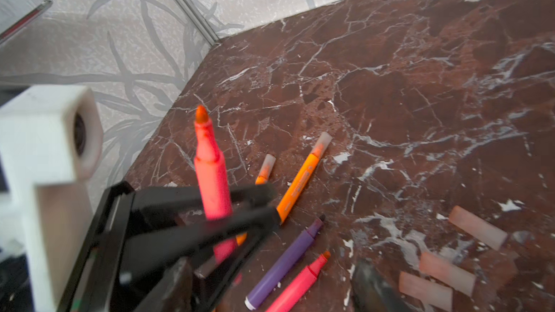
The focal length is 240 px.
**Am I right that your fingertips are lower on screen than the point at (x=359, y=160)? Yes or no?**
Yes.

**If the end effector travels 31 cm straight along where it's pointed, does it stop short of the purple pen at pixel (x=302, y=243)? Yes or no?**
no

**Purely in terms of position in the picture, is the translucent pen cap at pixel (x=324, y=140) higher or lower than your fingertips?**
The translucent pen cap at pixel (x=324, y=140) is higher in the picture.

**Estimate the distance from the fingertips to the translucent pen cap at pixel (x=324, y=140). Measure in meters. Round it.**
It measures 0.25 m.

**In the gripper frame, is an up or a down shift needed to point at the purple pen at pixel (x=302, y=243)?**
Move down.

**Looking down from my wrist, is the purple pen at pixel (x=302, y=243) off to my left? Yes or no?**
no

